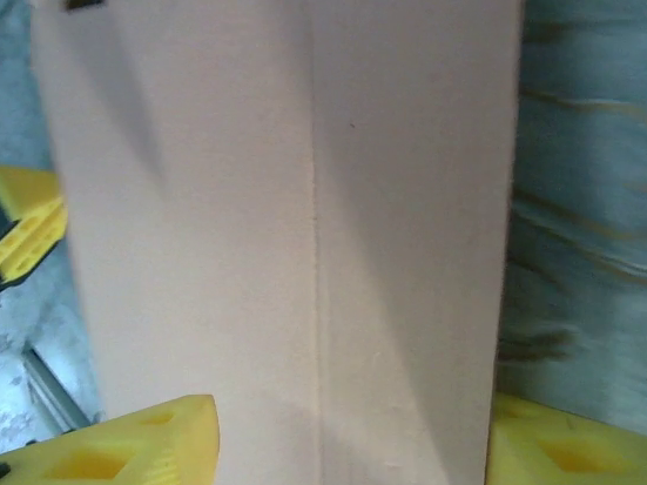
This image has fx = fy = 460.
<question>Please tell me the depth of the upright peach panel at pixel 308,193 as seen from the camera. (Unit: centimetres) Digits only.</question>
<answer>11.1</answer>
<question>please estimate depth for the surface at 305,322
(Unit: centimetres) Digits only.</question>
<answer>12.2</answer>
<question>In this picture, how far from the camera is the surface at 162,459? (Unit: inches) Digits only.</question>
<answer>2.7</answer>
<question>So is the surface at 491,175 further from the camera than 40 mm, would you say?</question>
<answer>Yes.</answer>
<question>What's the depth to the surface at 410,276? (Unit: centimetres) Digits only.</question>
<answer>9.5</answer>
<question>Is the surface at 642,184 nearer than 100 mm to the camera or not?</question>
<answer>Yes.</answer>
